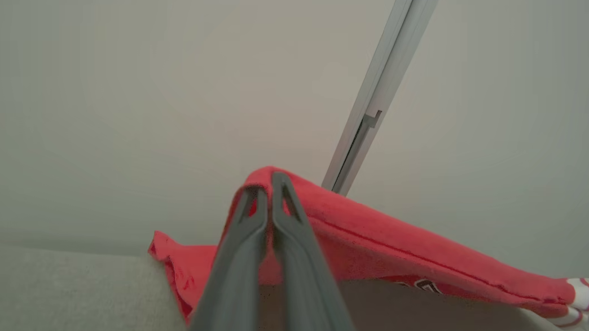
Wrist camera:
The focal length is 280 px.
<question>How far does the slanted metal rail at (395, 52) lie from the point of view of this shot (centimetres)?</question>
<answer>46.7 cm</answer>
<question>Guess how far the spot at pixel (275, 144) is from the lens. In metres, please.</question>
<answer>0.488 m</answer>
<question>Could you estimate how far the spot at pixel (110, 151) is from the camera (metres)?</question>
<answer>0.429 m</answer>
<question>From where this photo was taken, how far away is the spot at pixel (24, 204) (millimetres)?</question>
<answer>431 mm</answer>
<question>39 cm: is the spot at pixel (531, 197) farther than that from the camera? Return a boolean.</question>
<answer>True</answer>
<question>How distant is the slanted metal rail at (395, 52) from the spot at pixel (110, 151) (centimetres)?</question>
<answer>49.9 cm</answer>
